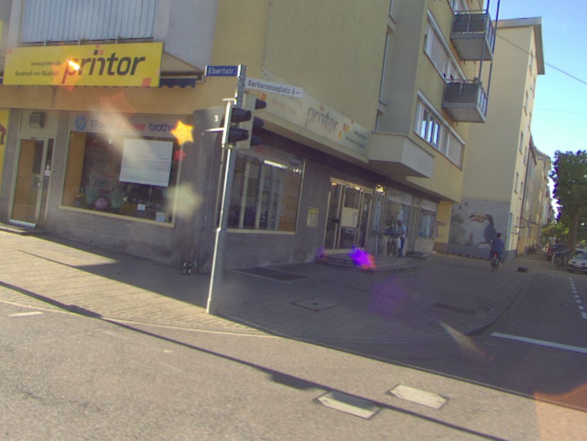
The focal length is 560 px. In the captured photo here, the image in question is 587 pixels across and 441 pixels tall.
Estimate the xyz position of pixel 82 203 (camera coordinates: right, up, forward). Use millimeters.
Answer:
(-5027, 386, 12871)

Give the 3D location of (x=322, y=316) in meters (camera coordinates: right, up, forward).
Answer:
(0.46, -1.51, 9.28)

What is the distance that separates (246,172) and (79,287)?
5.96m

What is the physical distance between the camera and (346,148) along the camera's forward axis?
15058 mm

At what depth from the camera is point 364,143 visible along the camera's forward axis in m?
16.4

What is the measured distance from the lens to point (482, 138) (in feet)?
128

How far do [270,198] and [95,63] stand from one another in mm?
6059

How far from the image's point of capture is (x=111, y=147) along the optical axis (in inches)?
729

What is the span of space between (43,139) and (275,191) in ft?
19.6

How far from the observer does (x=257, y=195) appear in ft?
45.9

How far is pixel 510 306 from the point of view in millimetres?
15406

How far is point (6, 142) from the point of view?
13.6m

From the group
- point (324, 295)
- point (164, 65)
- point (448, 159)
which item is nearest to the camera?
point (164, 65)

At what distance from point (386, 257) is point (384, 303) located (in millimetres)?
9377

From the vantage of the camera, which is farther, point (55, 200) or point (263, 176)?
point (263, 176)

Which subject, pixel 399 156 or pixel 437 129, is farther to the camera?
pixel 437 129

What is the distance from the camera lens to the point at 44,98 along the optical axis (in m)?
12.7

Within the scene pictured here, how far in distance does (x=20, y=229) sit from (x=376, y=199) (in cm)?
1337

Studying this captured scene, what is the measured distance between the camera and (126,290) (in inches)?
338

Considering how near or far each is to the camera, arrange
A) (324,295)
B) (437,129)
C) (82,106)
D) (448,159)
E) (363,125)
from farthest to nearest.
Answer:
(448,159) > (437,129) > (363,125) > (82,106) > (324,295)

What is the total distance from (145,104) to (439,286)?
983 centimetres

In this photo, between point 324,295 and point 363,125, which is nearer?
point 324,295

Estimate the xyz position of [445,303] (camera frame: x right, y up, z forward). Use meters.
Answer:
(3.48, -1.83, 13.22)
